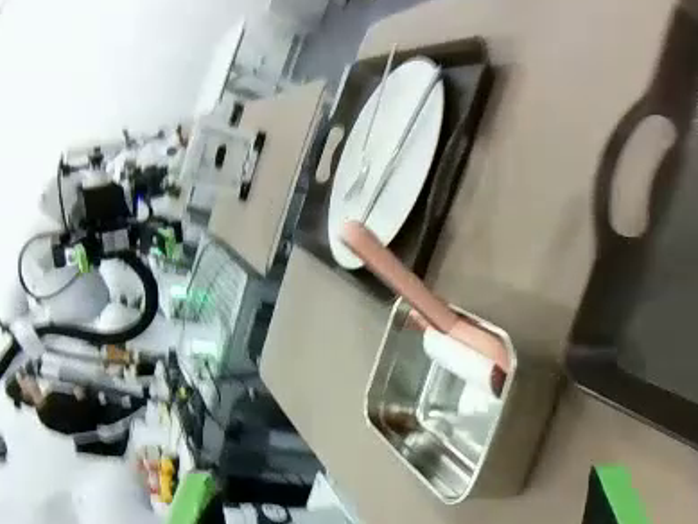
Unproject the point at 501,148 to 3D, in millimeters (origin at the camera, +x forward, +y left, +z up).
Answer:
(585, -139, 107)

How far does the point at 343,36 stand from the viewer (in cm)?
406.5

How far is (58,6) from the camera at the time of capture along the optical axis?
11.946 feet

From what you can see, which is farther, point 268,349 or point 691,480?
point 268,349

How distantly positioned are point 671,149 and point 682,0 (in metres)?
0.106

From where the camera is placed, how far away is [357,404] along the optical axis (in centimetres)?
69.9

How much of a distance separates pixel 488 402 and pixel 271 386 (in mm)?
526

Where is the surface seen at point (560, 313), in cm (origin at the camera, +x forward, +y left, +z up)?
(45.2, -15.2, -3.6)

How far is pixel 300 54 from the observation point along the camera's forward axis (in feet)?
14.407

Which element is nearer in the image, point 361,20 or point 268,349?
point 268,349

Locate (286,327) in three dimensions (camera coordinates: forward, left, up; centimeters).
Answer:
(98.3, 9.6, -9.8)

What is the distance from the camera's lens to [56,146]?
391.0cm

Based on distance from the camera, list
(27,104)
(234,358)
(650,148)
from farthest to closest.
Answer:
1. (27,104)
2. (234,358)
3. (650,148)

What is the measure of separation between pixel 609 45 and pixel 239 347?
5.323 ft

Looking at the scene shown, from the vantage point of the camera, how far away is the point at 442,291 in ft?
1.998

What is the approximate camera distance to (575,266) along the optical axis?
0.453 m

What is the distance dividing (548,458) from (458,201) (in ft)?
0.937

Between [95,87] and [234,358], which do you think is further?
[95,87]

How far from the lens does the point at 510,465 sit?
1.370 feet

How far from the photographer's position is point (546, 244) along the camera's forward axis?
0.490m

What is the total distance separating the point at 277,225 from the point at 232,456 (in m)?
0.823

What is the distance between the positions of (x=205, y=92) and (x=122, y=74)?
1.846ft

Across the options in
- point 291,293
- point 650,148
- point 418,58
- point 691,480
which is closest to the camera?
point 691,480
